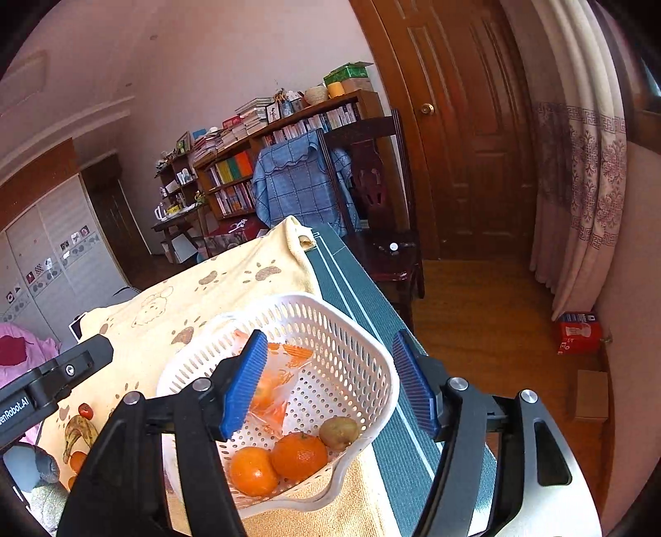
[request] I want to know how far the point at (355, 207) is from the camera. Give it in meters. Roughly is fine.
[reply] Around 1.27 meters.
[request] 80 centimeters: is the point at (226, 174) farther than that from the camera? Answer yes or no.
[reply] Yes.
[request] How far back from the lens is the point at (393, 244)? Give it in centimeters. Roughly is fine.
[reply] Its depth is about 98 centimeters.
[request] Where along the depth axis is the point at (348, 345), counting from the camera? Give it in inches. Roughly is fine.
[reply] About 7 inches.
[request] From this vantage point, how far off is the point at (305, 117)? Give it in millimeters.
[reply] Looks like 1274 millimeters.
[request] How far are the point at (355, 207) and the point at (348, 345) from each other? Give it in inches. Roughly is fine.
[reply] I get 46 inches.
